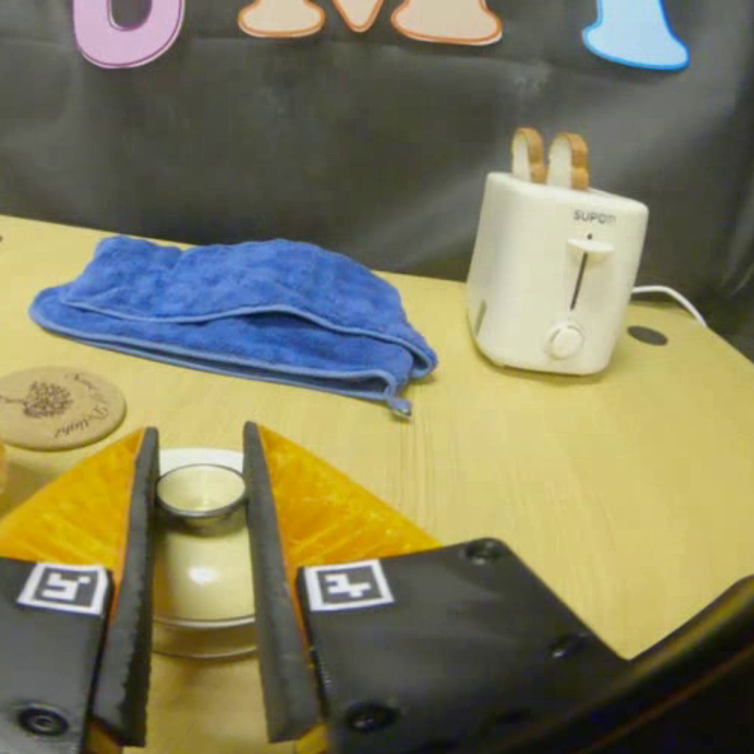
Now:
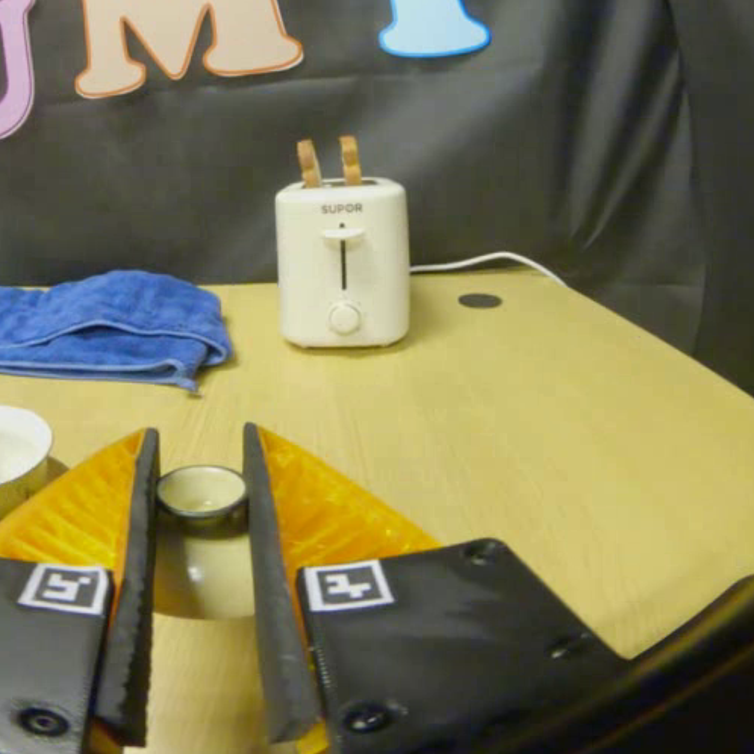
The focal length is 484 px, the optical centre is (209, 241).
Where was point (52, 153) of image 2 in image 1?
[193, 92]
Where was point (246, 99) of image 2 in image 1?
[431, 69]
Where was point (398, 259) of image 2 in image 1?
[628, 283]
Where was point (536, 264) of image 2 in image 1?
[689, 304]
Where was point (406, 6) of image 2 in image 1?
[611, 7]
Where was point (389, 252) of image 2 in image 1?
[625, 273]
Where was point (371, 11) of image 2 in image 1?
[575, 3]
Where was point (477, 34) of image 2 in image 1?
[678, 52]
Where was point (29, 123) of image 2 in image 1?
[171, 55]
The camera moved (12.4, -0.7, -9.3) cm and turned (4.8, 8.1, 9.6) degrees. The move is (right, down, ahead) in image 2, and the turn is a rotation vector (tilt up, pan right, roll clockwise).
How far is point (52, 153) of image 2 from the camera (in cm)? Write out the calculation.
Same point in image 1: (193, 92)
Lens distortion: too large to triangulate
Estimated depth ~ 85.0 cm
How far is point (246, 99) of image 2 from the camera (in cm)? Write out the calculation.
Same point in image 1: (431, 69)
Lens distortion: too large to triangulate
Estimated depth ~ 73.6 cm
